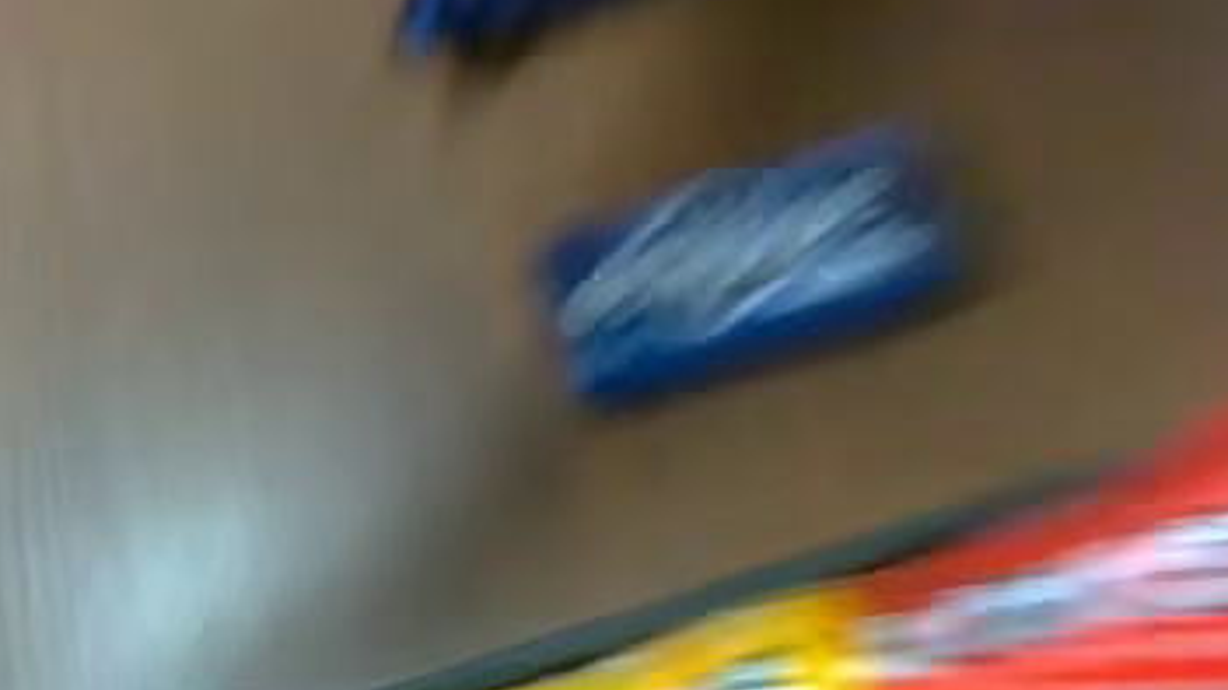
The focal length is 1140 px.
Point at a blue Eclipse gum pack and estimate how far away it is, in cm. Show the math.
Location: (788, 253)
Edges: (558, 321), (943, 207)
Span in the image = √((943 - 558)² + (321 - 207)²) = 402 px
Real span ≈ 8.6 cm
Depth = focal length × real span / span in the image = 1140 × 8.6 / 402 = 24.4 cm
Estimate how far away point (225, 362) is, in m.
0.297
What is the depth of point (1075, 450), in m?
0.238
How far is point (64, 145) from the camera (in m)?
0.330
